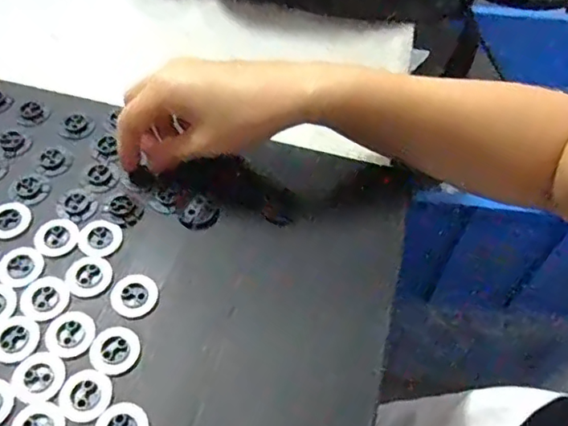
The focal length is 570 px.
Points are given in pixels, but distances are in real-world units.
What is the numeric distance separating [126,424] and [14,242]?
0.15 meters

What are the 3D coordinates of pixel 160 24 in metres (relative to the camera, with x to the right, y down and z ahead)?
(-0.118, -0.179, 0.533)

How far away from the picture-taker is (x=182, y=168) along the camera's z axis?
414 millimetres

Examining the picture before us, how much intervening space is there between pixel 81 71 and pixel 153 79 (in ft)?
0.59

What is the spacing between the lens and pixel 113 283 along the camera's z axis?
0.37 m

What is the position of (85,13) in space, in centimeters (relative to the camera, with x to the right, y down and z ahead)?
(-19.1, -19.2, 53.8)

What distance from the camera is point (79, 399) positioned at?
1.067 ft

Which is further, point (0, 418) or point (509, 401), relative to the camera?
point (509, 401)

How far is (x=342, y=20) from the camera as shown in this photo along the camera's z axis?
0.54 metres

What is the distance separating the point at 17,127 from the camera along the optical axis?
436 mm

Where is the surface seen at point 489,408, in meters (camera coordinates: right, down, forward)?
(0.187, 0.178, 0.528)

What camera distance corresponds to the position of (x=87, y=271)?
0.37 meters

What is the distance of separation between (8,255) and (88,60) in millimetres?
218

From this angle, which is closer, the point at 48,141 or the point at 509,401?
the point at 48,141

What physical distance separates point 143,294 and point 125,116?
117 mm

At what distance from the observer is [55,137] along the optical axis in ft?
1.42

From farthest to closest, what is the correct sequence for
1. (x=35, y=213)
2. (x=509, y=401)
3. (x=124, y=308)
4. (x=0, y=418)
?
(x=509, y=401)
(x=35, y=213)
(x=124, y=308)
(x=0, y=418)

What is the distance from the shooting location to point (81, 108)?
0.45 meters

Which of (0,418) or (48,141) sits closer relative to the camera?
(0,418)

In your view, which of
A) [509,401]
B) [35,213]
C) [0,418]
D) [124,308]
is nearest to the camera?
[0,418]

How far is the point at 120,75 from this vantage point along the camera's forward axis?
510 mm

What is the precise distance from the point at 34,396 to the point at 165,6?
370 millimetres

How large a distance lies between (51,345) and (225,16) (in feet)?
1.11
